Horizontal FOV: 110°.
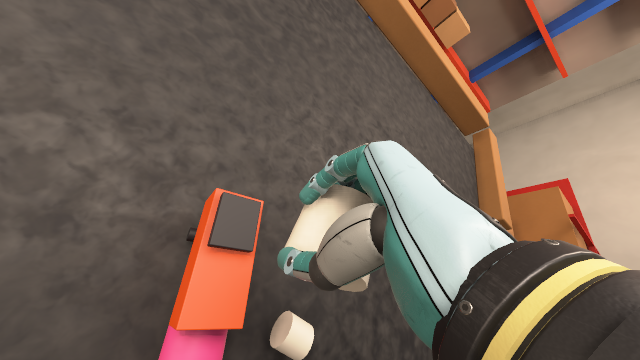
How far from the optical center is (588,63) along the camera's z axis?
7.128 feet

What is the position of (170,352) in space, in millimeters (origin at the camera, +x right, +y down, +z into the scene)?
(-211, 244, 321)

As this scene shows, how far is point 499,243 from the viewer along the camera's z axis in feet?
0.229

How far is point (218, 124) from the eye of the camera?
54.6cm

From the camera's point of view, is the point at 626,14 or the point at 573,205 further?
the point at 626,14

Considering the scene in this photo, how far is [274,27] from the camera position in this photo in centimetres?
77.4

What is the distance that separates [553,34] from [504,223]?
1926 millimetres

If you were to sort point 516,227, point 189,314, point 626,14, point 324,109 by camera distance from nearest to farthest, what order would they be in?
point 189,314
point 324,109
point 516,227
point 626,14

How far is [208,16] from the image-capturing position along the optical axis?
625mm

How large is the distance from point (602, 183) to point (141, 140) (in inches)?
148.05

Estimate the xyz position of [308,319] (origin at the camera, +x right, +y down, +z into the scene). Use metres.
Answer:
(-0.027, 0.328, 0.533)

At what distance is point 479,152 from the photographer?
1.626 meters

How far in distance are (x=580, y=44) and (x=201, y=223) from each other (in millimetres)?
3381

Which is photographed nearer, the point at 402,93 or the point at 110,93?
the point at 110,93

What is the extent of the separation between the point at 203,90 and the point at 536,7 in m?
2.937

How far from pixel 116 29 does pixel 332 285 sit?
67.2cm

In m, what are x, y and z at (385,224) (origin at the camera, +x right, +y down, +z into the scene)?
(0.027, 0.018, 0.093)

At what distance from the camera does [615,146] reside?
2.427 meters

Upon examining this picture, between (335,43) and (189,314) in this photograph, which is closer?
(189,314)

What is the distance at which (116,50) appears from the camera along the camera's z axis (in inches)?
18.23

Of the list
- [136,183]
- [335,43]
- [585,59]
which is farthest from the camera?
[585,59]

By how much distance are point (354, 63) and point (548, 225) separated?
63.80 inches

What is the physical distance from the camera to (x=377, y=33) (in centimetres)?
128.1
